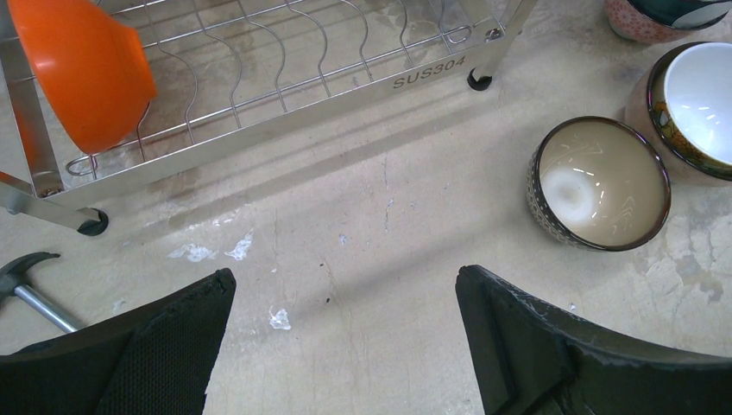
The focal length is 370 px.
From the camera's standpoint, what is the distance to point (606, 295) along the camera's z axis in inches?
12.98

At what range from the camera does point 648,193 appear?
0.994 ft

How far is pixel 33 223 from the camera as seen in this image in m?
0.311

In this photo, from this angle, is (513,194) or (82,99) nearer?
(82,99)

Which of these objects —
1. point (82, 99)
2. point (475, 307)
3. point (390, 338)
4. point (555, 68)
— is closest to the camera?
point (475, 307)

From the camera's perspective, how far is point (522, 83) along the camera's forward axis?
1.239 feet

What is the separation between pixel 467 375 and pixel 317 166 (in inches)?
8.73

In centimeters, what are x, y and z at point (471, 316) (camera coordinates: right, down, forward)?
(3.9, 4.1, 14.6)

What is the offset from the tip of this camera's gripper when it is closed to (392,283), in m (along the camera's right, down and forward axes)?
(0.026, 0.037, 0.172)

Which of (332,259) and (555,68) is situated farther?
(555,68)

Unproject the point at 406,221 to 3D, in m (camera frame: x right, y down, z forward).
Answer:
(0.031, 0.010, 0.334)

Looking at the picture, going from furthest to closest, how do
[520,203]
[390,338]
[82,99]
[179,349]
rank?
[520,203]
[390,338]
[82,99]
[179,349]

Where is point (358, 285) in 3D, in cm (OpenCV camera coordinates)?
(-1.1, 6.4, 31.8)

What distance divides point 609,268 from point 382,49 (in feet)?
0.989

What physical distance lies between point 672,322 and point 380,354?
26.3 centimetres

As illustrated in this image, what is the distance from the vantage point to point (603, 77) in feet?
1.266

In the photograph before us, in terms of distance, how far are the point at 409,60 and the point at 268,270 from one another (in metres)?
0.244

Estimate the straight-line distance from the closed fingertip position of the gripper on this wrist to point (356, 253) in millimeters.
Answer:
176

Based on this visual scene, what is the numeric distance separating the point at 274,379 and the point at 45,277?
0.207 metres

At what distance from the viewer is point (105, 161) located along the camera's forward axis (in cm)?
32.9

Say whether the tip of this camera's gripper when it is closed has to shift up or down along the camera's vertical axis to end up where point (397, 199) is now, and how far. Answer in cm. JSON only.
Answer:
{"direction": "up", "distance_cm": 3.6}

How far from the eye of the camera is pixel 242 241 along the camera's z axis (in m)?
0.320

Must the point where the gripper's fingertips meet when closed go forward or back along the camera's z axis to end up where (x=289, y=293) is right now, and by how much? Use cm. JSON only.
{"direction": "forward", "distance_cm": 16.4}

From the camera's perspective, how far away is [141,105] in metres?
0.272

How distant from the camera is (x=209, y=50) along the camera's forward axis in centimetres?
36.2

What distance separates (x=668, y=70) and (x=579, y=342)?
1.127 feet

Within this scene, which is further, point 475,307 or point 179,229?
point 179,229
